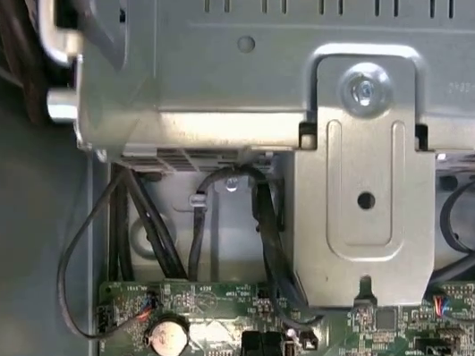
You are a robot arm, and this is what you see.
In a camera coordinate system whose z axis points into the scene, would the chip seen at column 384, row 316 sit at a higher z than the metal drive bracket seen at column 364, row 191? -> yes
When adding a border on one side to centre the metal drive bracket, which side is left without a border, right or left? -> left
